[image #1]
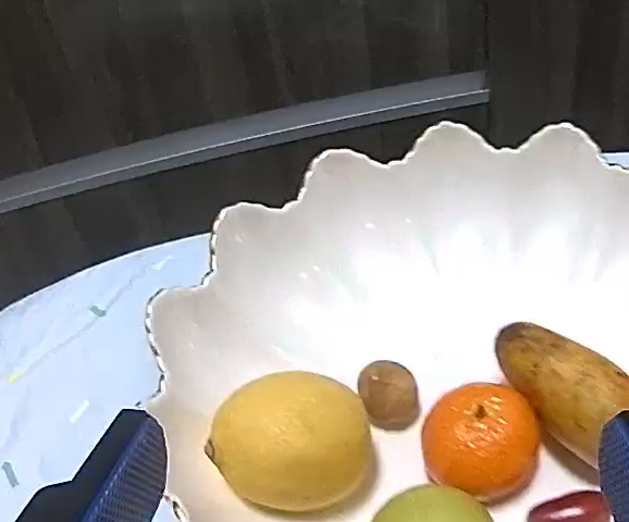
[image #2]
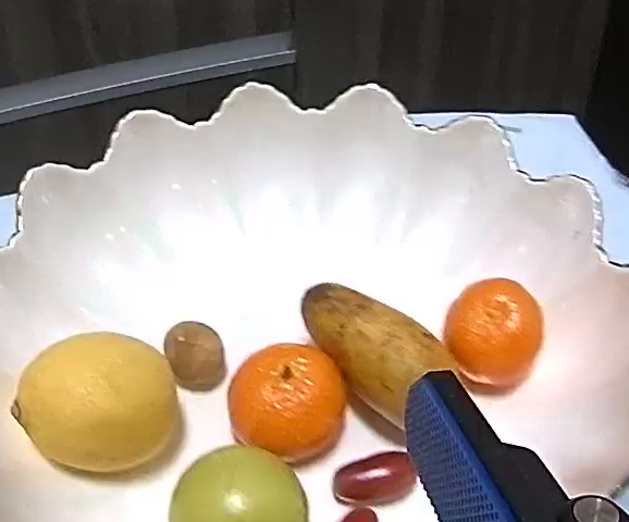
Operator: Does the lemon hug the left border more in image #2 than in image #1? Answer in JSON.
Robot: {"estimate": "yes"}
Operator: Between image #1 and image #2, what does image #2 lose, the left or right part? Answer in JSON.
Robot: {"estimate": "left"}
